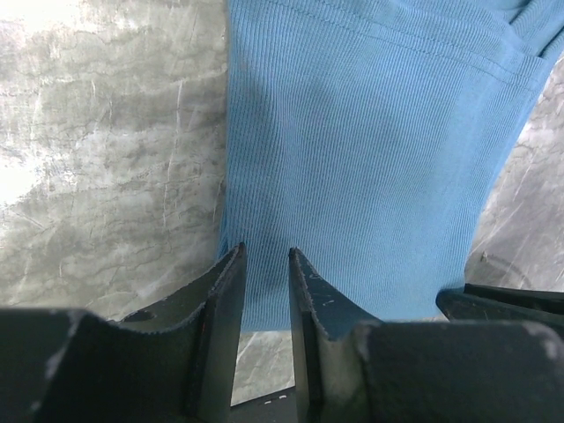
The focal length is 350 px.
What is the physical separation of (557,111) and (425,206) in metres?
0.143

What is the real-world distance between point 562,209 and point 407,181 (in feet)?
0.687

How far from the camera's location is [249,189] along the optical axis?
16.5 cm

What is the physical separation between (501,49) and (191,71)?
18.4 centimetres

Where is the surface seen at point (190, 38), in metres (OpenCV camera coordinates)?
(-0.036, -0.070, 0.137)

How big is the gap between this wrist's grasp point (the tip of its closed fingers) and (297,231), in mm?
39

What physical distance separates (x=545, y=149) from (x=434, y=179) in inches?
5.05

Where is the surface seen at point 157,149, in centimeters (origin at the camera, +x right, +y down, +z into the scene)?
(-5.2, -2.7, 14.5)

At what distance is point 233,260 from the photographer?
4.83 inches

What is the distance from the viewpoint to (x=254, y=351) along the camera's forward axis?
207 millimetres

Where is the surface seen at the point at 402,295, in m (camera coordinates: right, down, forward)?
(0.082, 0.056, 0.233)

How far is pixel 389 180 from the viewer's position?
20.0 centimetres

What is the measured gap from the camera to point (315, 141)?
0.173 metres

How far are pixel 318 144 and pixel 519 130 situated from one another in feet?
0.539

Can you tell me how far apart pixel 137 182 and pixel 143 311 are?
83 millimetres

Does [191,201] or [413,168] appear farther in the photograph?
[413,168]

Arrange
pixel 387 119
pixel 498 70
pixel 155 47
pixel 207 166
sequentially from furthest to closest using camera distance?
1. pixel 498 70
2. pixel 387 119
3. pixel 207 166
4. pixel 155 47

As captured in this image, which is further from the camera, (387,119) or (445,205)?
(445,205)

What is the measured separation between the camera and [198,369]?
0.072 m

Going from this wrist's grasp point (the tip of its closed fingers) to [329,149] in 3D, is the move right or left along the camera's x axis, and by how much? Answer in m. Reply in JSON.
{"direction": "right", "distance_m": 0.031}

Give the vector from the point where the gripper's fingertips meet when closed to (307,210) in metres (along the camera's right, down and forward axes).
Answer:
(0.020, -0.020, 0.034)

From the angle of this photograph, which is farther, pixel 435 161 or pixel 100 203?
pixel 435 161

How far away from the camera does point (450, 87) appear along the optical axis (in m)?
0.196

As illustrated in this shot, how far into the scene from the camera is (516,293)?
22.2cm

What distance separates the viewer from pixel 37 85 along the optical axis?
12.1cm

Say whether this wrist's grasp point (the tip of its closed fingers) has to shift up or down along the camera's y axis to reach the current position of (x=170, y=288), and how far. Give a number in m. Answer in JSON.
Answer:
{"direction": "down", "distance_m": 0.019}

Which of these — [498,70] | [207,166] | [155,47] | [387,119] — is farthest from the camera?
[498,70]
